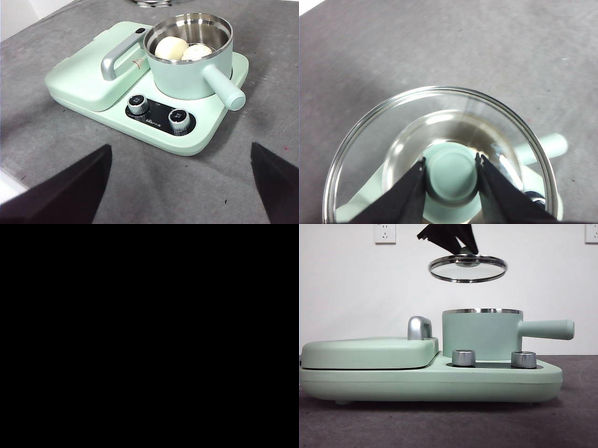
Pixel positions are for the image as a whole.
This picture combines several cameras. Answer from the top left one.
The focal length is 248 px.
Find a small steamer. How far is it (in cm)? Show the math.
Position in the image: (188, 78)
Edges: (151, 72), (231, 58)
Span in the image = √((231 − 151)² + (72 − 58)²) = 81 px
True span ≈ 14.0 cm
Distance = focal length × true span ÷ span in the image = 248 × 14.0 ÷ 81 = 42.9 cm
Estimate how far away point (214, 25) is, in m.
0.46
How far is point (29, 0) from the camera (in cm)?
148.3
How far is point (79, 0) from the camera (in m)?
1.01
